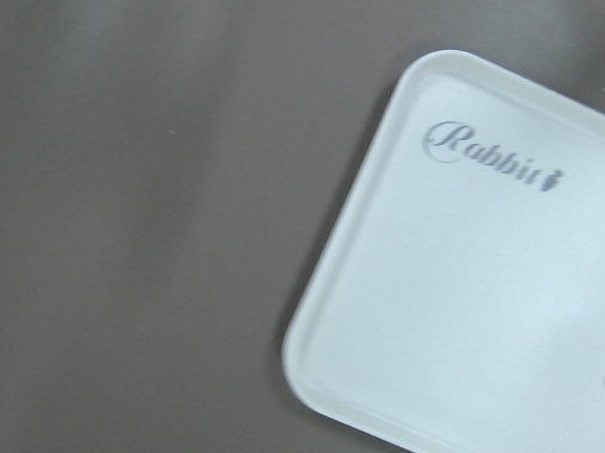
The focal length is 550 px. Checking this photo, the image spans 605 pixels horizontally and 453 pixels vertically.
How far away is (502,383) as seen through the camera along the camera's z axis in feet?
1.053

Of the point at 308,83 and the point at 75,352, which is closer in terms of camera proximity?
the point at 75,352

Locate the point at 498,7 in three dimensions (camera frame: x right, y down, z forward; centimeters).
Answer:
(12.1, -13.6, 35.2)

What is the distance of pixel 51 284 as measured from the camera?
0.960 feet

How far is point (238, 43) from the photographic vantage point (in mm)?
325

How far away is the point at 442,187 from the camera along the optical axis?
0.331 meters

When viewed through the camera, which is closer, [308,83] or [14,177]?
[14,177]

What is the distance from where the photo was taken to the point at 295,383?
298mm

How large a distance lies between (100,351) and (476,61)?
27.6cm

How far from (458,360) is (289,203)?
0.433 ft

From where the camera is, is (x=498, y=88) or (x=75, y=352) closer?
(x=75, y=352)

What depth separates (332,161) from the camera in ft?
1.064

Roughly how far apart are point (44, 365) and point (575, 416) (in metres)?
0.301

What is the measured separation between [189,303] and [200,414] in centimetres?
6.0

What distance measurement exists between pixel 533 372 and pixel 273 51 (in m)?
0.240

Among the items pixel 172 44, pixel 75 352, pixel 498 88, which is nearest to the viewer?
pixel 75 352

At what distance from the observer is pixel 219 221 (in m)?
0.310

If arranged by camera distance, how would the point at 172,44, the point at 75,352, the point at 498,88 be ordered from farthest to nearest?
the point at 498,88 > the point at 172,44 > the point at 75,352

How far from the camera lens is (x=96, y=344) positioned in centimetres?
29.2

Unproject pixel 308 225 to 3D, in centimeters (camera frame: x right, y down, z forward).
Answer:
(0.3, -0.1, 31.7)

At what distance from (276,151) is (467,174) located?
11.5 centimetres

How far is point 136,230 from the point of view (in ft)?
0.994

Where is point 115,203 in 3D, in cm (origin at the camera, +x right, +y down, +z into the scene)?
(-10.4, -1.3, 30.3)
